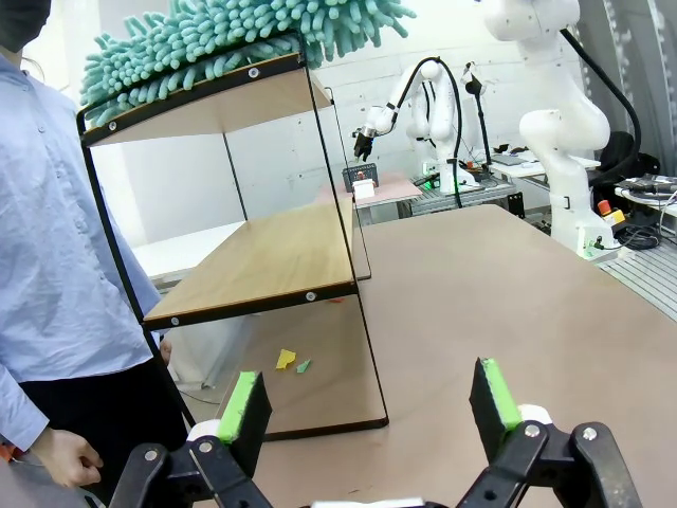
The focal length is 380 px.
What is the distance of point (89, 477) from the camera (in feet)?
1.19

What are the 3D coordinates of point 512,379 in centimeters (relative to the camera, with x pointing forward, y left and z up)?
(37.2, -18.7, -12.9)

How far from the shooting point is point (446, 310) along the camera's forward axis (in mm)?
546

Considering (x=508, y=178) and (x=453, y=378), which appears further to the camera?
(x=508, y=178)

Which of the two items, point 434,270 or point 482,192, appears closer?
point 434,270

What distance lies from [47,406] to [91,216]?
31.3cm

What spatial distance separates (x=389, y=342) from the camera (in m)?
0.50

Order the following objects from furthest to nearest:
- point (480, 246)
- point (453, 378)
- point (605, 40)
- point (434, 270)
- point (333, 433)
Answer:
point (605, 40)
point (480, 246)
point (434, 270)
point (453, 378)
point (333, 433)

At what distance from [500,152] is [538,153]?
1.91 meters

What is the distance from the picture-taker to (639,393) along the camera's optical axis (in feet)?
0.93

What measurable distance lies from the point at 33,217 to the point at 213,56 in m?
0.38

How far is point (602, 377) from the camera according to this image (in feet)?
1.07

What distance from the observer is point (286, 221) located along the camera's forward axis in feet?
1.94

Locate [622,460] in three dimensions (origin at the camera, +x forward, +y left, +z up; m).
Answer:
(0.068, -0.071, -0.051)

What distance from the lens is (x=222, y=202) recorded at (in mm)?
2907

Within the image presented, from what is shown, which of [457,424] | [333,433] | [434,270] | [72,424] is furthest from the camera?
[434,270]

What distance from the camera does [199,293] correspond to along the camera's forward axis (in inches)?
14.03

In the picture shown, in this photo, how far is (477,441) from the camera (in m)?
0.31

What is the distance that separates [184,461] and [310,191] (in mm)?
3545

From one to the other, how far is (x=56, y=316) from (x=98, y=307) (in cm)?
7.5

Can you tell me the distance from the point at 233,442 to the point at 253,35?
0.26 metres

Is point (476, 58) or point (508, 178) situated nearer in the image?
point (508, 178)

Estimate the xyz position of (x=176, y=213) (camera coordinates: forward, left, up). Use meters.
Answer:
(2.193, 0.997, 0.285)
